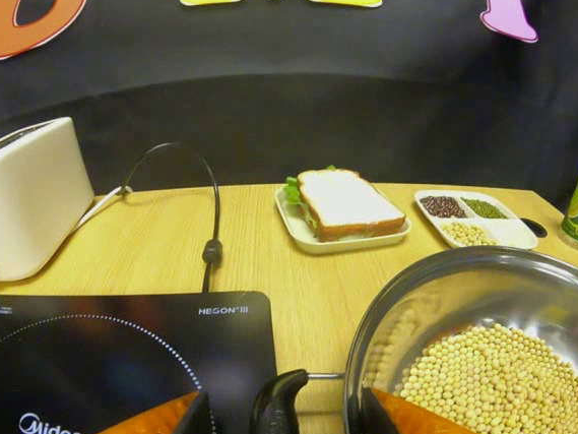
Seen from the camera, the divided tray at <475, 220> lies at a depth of 369 millimetres.
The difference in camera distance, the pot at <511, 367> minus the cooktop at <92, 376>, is 30 millimetres.
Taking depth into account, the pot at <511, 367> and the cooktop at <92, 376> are 295 millimetres apart.
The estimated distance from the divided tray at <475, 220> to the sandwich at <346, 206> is 173 millimetres.
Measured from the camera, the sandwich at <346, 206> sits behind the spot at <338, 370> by 161 millimetres.
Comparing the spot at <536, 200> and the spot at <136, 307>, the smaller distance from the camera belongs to the spot at <136, 307>.
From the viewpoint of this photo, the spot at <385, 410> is 109 millimetres away.
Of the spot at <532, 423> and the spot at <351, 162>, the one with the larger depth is the spot at <351, 162>.
